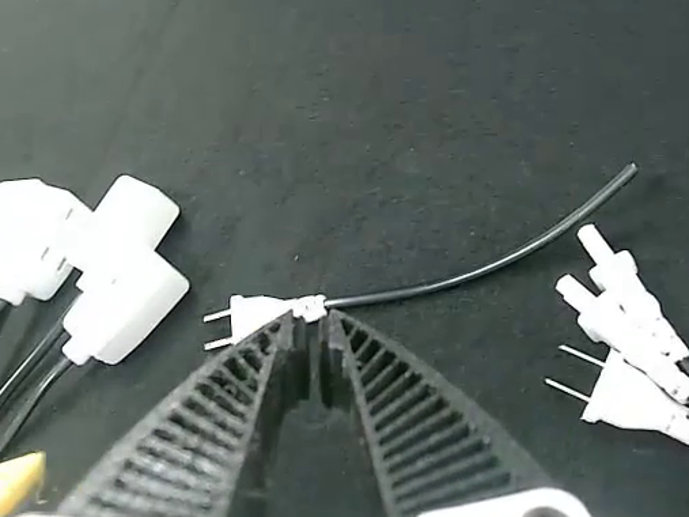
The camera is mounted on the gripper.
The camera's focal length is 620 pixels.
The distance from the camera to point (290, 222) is 279 millimeters.
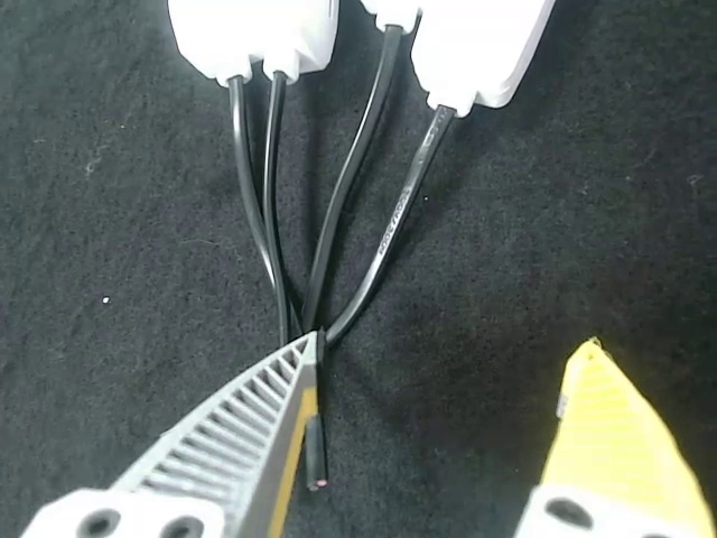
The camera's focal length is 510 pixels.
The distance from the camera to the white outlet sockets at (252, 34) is 158 millimeters.
